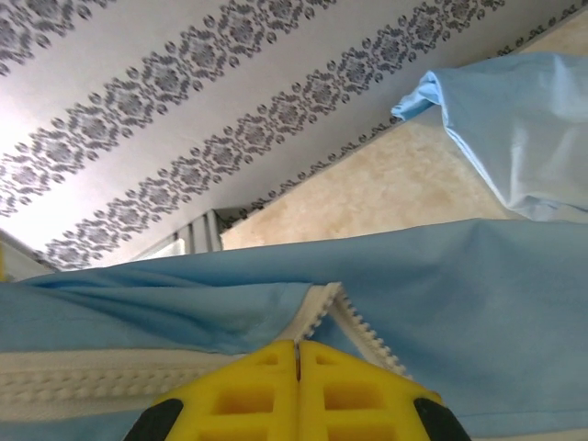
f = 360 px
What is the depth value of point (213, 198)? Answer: I'd estimate 59.3 cm.
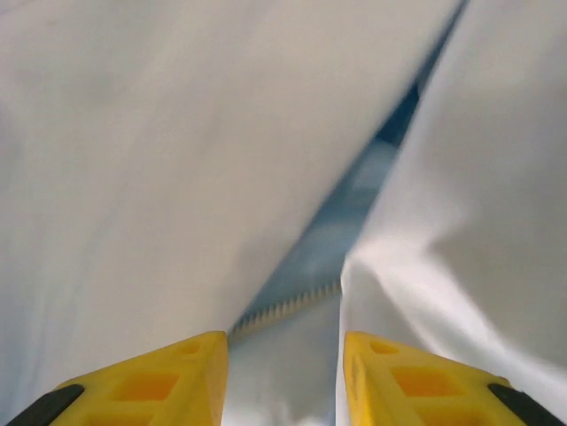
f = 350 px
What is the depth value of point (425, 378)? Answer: I'd estimate 7.2 cm.
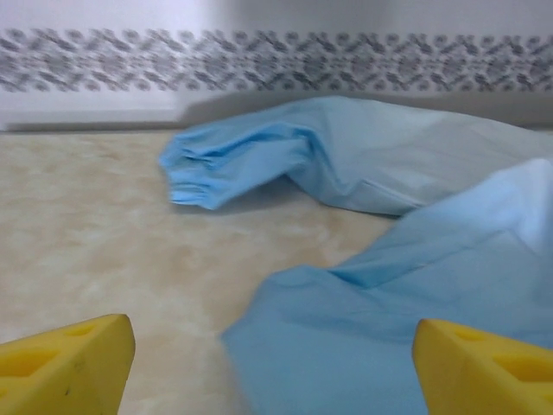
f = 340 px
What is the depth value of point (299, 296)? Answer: I'd estimate 22.8 cm.
